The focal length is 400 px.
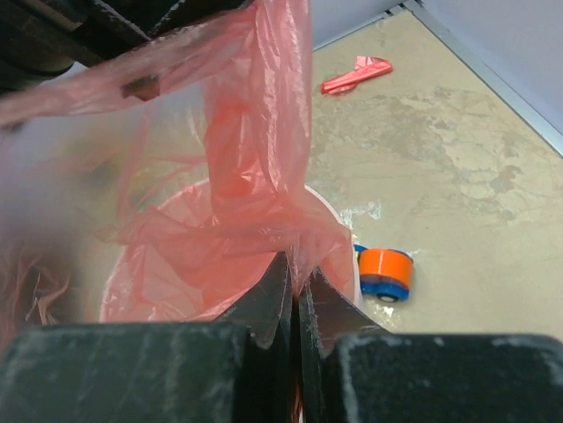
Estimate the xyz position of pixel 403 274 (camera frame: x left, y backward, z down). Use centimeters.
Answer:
(-14.0, -44.6, 7.2)

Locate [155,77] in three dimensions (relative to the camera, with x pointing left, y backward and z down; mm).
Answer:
(61, -192, -64)

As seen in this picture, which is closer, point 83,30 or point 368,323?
point 368,323

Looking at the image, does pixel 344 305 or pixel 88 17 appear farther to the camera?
pixel 88 17

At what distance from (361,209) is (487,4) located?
0.36 meters

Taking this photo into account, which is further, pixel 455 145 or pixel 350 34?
pixel 350 34

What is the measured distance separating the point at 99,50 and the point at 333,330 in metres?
0.16

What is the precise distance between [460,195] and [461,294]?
13.6 centimetres

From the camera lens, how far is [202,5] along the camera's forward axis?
0.18m

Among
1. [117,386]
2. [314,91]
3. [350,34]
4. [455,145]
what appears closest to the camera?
[117,386]

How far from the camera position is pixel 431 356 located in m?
0.03

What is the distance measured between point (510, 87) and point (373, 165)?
23.9 cm

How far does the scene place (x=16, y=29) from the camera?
0.568ft

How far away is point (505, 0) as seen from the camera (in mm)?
523

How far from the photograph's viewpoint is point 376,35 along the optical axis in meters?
0.71

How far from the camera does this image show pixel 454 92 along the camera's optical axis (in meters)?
0.60

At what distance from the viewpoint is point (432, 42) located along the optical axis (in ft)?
2.18

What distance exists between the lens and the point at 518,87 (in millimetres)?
564

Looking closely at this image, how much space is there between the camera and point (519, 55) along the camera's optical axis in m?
0.54

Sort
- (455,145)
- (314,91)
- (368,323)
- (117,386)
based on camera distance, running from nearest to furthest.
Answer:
(117,386), (368,323), (455,145), (314,91)

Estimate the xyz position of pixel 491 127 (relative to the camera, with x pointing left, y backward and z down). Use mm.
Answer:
(-302, -550, -121)

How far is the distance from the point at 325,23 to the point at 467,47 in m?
0.28

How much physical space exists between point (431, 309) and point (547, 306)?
124 mm
